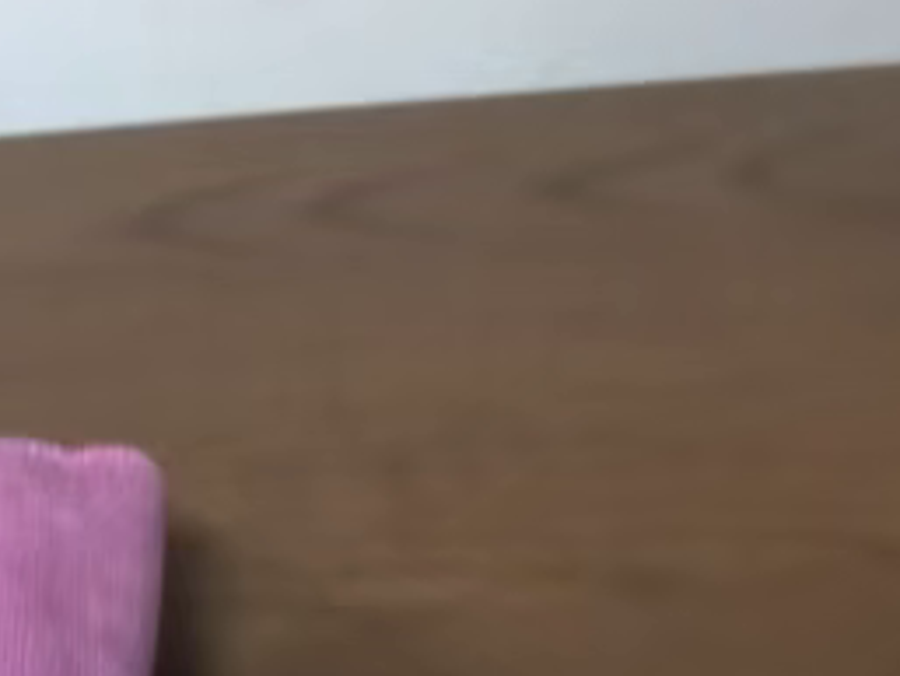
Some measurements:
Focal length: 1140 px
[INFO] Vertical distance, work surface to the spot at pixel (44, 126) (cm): 0
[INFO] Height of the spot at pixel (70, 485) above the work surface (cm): 8
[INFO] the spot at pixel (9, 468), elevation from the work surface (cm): 9
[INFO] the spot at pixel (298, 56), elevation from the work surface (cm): 2
